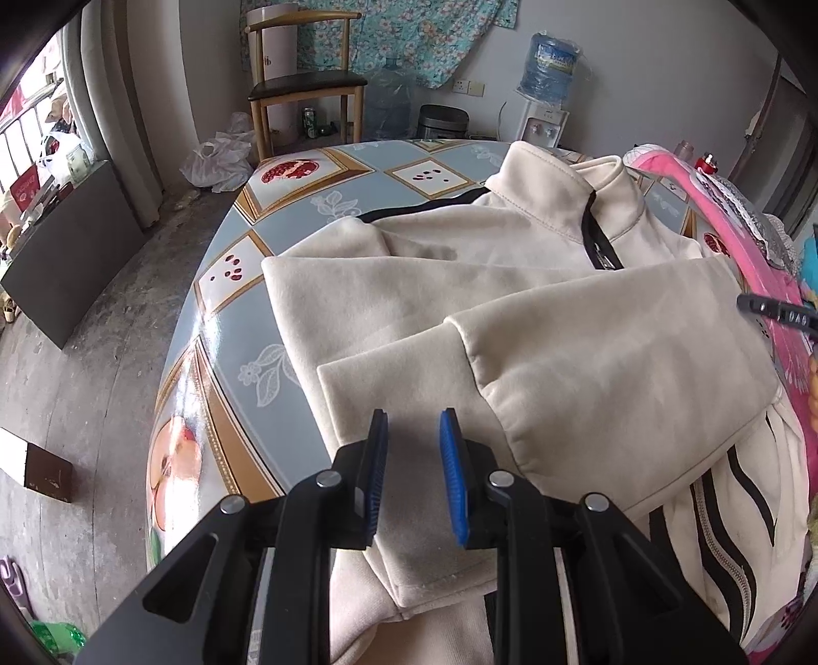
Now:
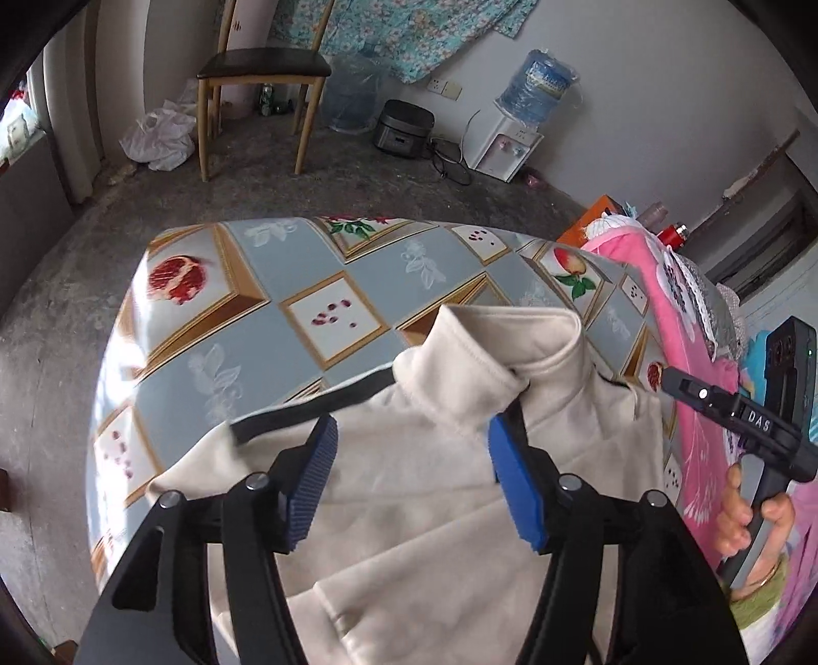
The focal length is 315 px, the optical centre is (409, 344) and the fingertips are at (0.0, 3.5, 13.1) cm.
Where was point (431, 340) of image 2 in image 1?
[509, 156]
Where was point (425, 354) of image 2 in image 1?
[506, 165]
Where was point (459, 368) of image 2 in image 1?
[535, 169]
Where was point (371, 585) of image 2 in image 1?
[506, 314]
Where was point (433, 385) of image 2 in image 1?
[520, 185]
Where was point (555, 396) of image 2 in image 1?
[623, 213]
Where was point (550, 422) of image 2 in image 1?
[628, 238]
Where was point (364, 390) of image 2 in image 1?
[465, 199]
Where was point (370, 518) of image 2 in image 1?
[492, 275]
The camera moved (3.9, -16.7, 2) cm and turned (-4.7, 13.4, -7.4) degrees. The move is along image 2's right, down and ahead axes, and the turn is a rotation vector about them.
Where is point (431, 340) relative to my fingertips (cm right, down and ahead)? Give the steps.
Match in image 1: (509, 156)
Lens distortion: too large to triangulate
Estimated depth ≈ 20.8 cm
Right of the camera = (x - centre x) × depth / focal length = (431 - 409) × 20.8 / 315 = 1.5 cm
Down from the camera = (y - centre y) × depth / focal length = (340 - 344) × 20.8 / 315 = -0.3 cm
From the fingertips = (right, down, depth) - fingertips = (1.5, -0.3, 20.8) - (0.0, 3.5, 13.1) = (1.5, -3.8, 7.7) cm
If I closed now, would that point be between the fingertips? no
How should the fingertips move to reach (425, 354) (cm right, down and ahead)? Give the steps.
Match in image 1: (506, 165)
Lens distortion: too large to triangulate
Estimated depth ≈ 20.9 cm
Right of the camera = (x - centre x) × depth / focal length = (425 - 409) × 20.9 / 315 = 1.1 cm
Down from the camera = (y - centre y) × depth / focal length = (354 - 344) × 20.9 / 315 = 0.7 cm
From the fingertips = (right, down, depth) - fingertips = (1.1, 0.7, 20.9) - (0.0, 3.5, 13.1) = (1.1, -2.8, 7.8) cm
If I closed now, would that point be between the fingertips? no
